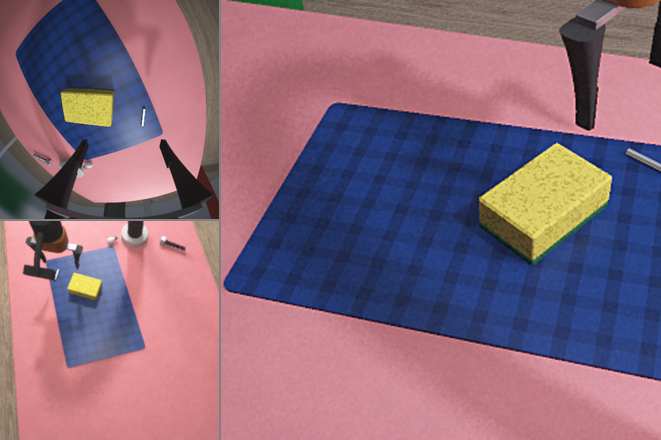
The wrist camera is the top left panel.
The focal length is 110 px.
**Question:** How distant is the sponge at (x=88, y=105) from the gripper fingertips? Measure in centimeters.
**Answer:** Looks like 8.5 cm.

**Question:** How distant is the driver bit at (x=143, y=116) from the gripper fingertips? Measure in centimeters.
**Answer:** Looks like 9.2 cm.

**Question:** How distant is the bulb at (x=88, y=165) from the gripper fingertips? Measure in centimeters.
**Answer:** Looks like 20.6 cm.

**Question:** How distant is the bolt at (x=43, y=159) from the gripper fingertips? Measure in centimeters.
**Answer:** Looks like 36.4 cm.

